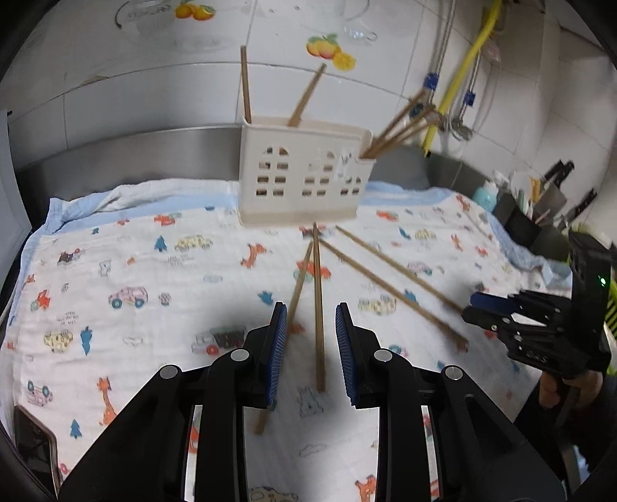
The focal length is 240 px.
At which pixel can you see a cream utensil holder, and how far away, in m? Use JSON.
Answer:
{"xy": [305, 174], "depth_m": 0.295}

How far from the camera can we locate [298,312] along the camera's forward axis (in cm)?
23.7

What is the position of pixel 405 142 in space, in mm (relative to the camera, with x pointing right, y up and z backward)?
(228, 260, -501)

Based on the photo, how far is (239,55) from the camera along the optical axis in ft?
0.874

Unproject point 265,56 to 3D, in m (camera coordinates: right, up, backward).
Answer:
(-0.073, 0.310, -0.283)

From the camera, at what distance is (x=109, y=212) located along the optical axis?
0.922 feet

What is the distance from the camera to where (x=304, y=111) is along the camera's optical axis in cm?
37.7

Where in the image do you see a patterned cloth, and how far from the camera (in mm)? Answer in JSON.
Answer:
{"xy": [135, 294], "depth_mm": 201}

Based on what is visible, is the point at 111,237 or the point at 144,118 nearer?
the point at 111,237

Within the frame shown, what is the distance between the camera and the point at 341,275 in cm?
28.7

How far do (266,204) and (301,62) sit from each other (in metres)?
0.257

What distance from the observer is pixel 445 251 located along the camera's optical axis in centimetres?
37.9

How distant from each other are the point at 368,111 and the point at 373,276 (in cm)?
34.1

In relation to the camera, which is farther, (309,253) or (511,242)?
(511,242)

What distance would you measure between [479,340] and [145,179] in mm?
556

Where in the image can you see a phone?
(35, 456)

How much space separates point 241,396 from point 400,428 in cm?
4.7

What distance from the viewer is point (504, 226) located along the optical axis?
1.635ft

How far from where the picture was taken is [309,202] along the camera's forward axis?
1.083 feet

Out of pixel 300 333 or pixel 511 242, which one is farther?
pixel 511 242
